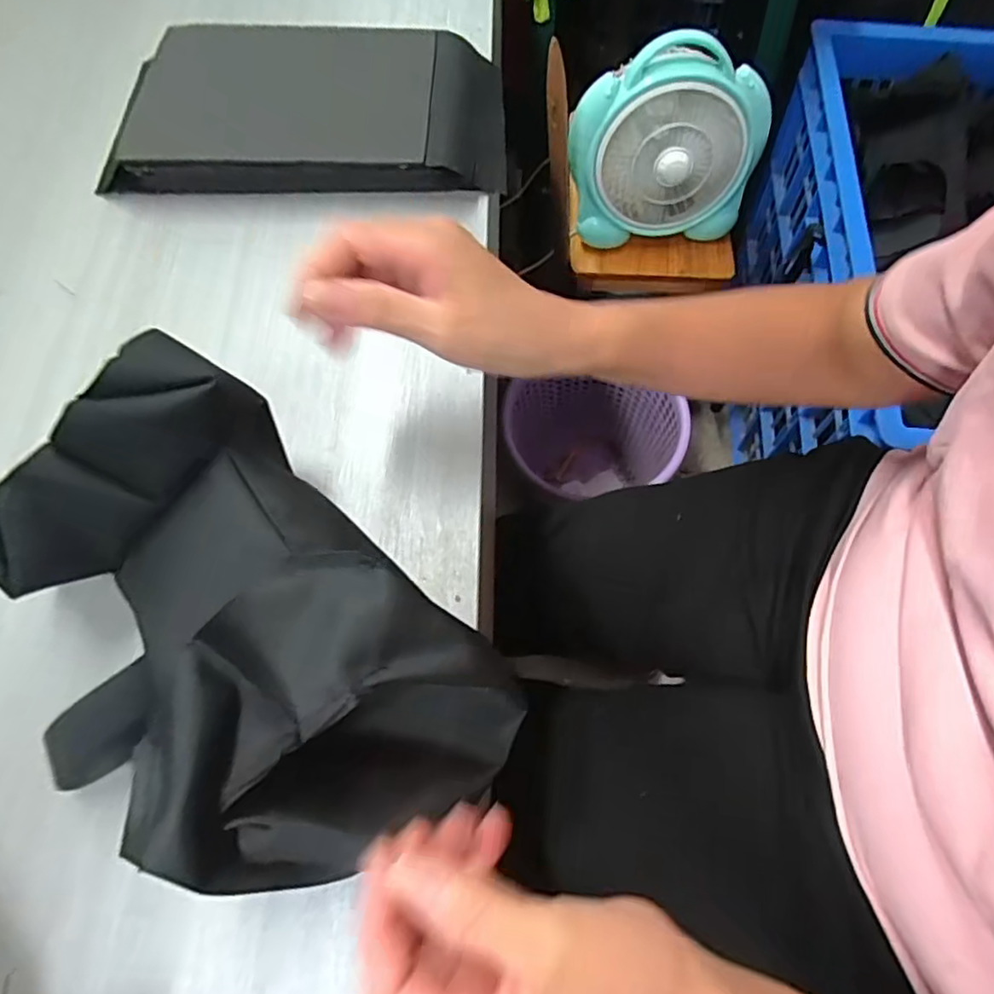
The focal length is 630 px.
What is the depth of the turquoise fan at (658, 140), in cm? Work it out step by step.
Edge pixels: (692, 29), (693, 241)
True span ≈ 26.4 cm
Span in pixels = √((693 − 692)² + (241 − 29)²) = 212 px
Distance = focal length × true span ÷ span in pixels = 630 × 26.4 ÷ 212 = 78.5 cm
